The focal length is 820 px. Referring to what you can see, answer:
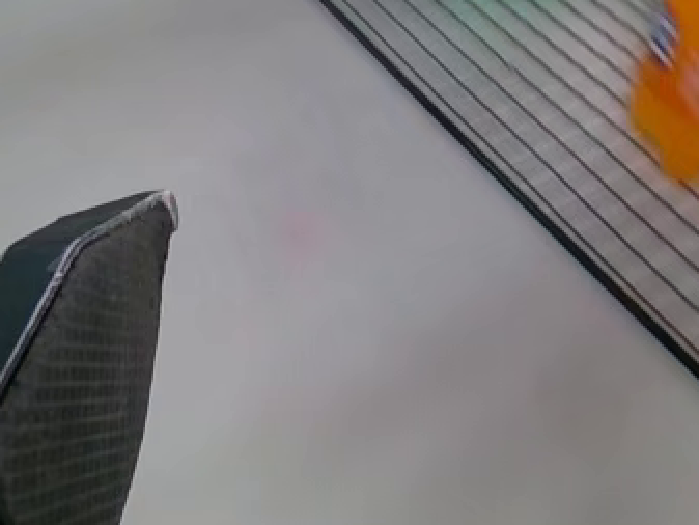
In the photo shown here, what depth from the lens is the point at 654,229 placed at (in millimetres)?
295

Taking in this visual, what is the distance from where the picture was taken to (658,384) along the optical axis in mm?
258

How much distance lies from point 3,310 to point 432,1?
1.148ft

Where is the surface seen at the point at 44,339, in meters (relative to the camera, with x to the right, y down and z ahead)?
(-0.025, 0.006, 0.069)

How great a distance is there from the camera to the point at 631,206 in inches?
11.91

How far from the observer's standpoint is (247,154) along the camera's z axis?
0.322 meters

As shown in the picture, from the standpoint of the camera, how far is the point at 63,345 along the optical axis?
72 millimetres

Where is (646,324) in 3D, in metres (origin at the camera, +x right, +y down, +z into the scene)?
(0.098, 0.020, 0.270)

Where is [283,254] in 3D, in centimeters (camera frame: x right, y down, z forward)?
(-2.3, -0.3, 29.1)

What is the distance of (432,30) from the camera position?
372 mm

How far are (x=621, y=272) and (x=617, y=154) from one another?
2.42 inches

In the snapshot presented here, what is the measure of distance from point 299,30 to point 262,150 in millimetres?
80

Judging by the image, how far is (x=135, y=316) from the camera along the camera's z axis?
3.51 inches

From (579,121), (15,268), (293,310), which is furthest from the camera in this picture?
(579,121)

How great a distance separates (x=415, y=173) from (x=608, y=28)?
0.445 feet

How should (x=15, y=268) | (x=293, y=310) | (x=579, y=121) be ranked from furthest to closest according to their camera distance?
(x=579, y=121) > (x=293, y=310) > (x=15, y=268)

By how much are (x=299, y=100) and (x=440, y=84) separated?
2.42 inches

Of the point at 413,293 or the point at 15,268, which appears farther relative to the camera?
the point at 413,293

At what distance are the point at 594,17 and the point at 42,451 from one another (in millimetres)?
365

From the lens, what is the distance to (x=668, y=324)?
269mm

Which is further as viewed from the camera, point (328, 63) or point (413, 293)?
point (328, 63)

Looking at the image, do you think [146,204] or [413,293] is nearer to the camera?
[146,204]

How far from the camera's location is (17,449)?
0.064 m
